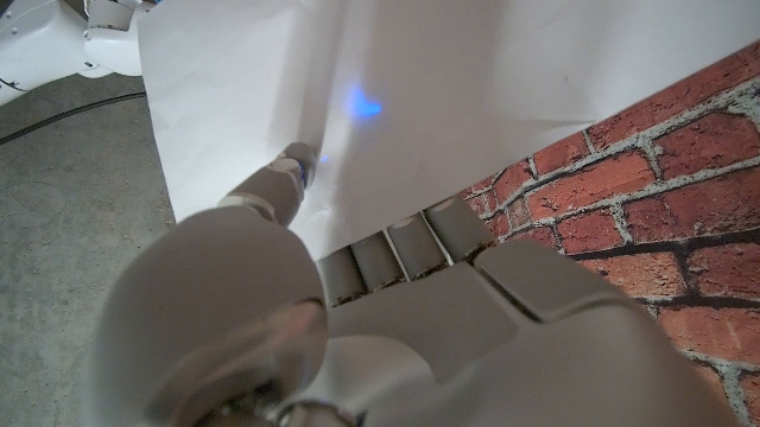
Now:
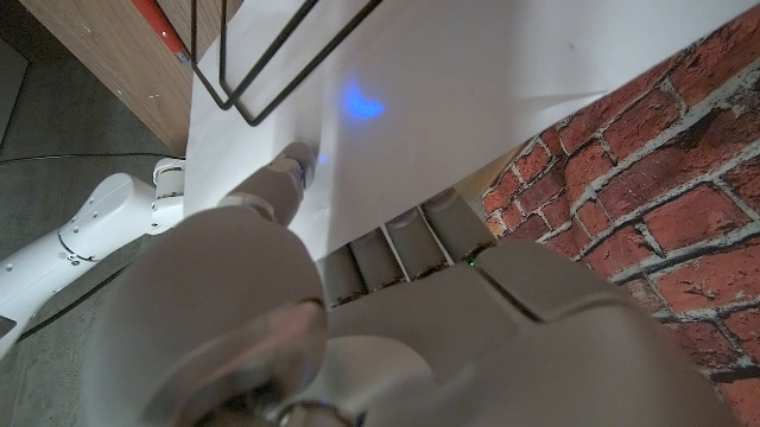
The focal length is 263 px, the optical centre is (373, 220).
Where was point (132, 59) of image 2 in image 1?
out of view
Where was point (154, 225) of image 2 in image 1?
[89, 66]
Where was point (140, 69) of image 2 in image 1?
out of view
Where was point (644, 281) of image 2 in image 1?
[522, 200]
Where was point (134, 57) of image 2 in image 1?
out of view
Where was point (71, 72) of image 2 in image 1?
out of view
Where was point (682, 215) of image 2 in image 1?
[555, 147]
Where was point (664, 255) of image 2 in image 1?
[538, 178]
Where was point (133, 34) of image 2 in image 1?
out of view
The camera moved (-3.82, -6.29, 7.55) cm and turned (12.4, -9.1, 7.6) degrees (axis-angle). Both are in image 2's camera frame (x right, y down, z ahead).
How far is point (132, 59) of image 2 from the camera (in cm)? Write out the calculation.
Match in image 1: out of view, so can't triangulate
Depth ≈ 30.5 cm
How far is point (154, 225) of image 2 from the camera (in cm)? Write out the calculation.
Match in image 1: (89, 66)
Lens distortion: small, but non-square pixels can throw off triangulation
Depth ≈ 32.9 cm
